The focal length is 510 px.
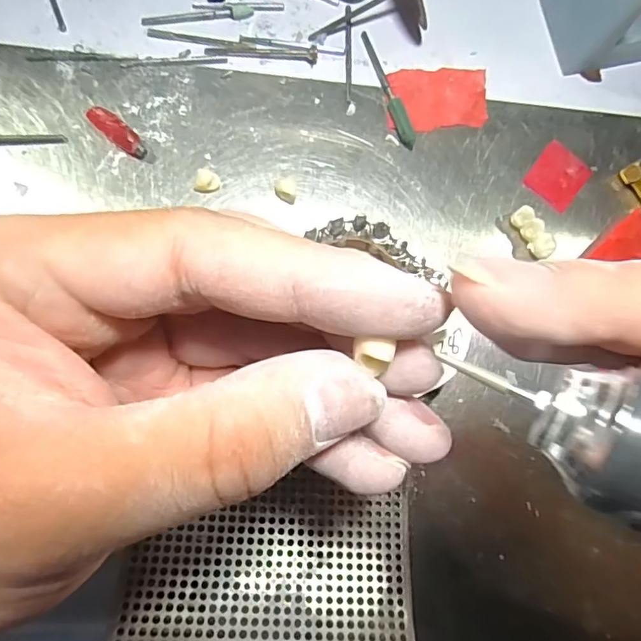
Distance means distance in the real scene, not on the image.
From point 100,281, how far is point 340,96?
159 millimetres

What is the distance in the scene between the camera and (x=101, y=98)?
20.3 cm

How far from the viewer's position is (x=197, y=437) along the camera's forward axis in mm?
84

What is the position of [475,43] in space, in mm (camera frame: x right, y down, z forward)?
(68, -121, 223)

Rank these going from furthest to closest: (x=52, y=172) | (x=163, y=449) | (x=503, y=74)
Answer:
1. (x=503, y=74)
2. (x=52, y=172)
3. (x=163, y=449)

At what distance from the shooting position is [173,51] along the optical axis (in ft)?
0.69

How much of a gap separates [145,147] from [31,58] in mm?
60

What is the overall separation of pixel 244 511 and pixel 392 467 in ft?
0.32

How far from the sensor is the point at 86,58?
0.21 m

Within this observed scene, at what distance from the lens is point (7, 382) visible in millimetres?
90

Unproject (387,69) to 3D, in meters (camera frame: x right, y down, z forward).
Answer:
(0.029, -0.107, 0.217)

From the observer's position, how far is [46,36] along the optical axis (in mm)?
205

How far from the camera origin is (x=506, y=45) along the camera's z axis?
225mm

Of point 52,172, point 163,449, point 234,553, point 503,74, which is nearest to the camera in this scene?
point 163,449

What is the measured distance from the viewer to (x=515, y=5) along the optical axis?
228 millimetres

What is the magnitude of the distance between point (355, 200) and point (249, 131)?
0.05 metres

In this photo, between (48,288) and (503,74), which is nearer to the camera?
(48,288)

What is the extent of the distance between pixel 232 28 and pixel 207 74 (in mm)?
23

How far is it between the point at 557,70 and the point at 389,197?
0.10 m

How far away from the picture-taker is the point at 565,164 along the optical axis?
219 mm

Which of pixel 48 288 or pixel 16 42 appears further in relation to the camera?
pixel 16 42

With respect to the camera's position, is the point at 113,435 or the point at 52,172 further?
the point at 52,172

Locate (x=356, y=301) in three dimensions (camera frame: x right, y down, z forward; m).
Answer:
(0.006, -0.003, 0.088)
